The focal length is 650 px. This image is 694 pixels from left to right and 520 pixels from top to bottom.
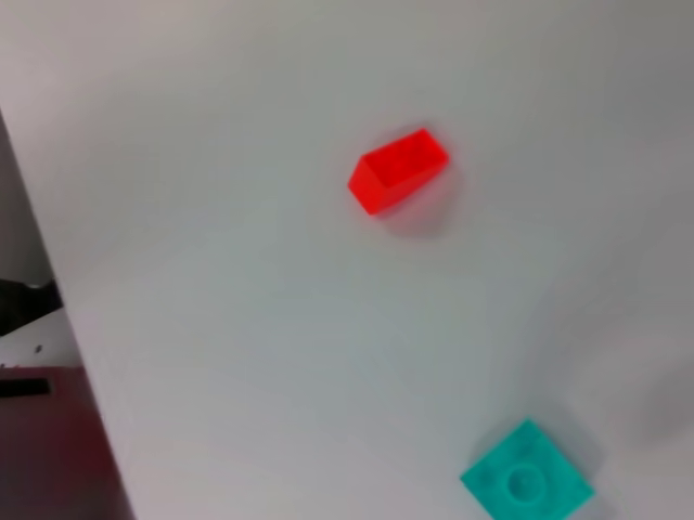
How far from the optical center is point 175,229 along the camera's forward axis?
26.7cm

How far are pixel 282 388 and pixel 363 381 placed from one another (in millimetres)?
31

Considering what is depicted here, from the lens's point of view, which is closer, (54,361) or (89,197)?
(89,197)

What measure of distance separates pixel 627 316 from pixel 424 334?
0.070 m

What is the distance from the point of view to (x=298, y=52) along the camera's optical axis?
0.268 metres

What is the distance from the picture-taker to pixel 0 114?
0.291 metres

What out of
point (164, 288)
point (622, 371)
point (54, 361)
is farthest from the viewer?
point (54, 361)

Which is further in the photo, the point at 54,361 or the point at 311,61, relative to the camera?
the point at 54,361

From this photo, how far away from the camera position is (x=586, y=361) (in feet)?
0.753

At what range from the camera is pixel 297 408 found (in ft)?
0.805

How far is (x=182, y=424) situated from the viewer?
0.829 ft

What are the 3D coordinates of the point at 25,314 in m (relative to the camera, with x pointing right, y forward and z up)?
(-0.500, 1.011, -0.080)

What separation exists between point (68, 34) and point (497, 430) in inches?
9.58

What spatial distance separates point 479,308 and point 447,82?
0.088 m

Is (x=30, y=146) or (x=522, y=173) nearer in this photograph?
(x=522, y=173)

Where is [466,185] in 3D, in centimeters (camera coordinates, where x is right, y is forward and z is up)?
(4.2, 24.7, 2.9)

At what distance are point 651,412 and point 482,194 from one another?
0.095 meters

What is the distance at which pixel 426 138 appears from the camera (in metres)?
0.244

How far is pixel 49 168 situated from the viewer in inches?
11.10

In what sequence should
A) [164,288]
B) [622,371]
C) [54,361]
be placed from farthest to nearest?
[54,361], [164,288], [622,371]

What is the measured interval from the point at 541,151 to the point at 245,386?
0.465ft

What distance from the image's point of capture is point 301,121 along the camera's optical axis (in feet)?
0.864

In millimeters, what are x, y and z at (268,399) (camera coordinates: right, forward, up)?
(-32, 248, -52)
